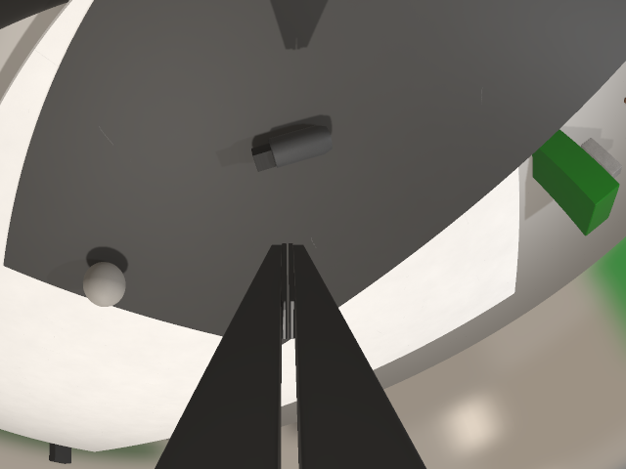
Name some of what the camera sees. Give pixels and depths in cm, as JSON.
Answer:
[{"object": "ball", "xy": [104, 284], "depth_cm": 22.9}]

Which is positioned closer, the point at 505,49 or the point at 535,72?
the point at 505,49

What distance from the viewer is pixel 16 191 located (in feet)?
0.581

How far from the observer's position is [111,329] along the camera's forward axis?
33.1cm

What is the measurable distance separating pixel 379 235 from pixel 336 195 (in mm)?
78

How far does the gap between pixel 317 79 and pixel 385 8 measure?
65mm

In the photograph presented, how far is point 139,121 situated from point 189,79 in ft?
0.139

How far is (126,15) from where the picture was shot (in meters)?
0.130

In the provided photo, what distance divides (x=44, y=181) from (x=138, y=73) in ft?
0.364

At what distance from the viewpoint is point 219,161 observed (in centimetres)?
21.8

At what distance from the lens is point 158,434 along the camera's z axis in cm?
76.2

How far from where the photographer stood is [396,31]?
0.588 ft

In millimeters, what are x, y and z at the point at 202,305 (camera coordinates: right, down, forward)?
(-118, 76, 335)

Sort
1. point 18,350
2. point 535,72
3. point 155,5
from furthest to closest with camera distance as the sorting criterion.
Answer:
1. point 18,350
2. point 535,72
3. point 155,5

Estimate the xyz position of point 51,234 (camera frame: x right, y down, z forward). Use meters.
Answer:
(-0.217, 0.000, 0.214)

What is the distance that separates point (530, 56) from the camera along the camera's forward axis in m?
0.208

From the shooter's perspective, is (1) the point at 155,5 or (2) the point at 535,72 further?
(2) the point at 535,72

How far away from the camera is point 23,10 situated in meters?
0.335
